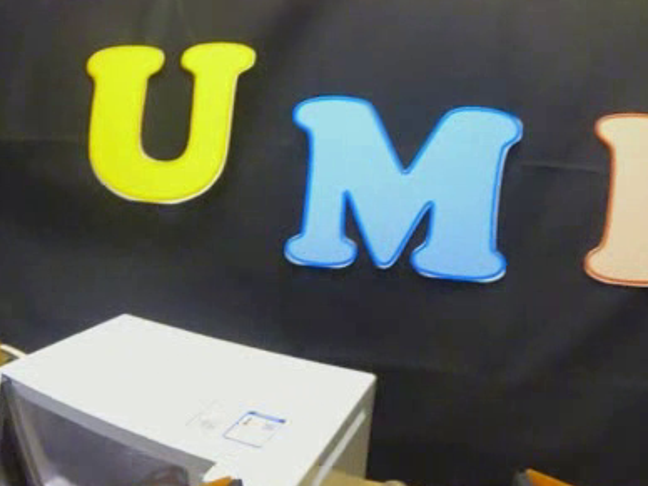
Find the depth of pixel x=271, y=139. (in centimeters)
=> 79.0 centimeters
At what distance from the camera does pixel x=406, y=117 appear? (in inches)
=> 29.1 inches
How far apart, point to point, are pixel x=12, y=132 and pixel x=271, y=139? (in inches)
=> 22.1 inches
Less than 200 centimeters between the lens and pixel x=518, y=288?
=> Yep
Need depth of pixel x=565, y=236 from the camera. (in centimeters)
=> 70.0 centimeters
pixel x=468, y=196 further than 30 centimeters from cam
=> Yep
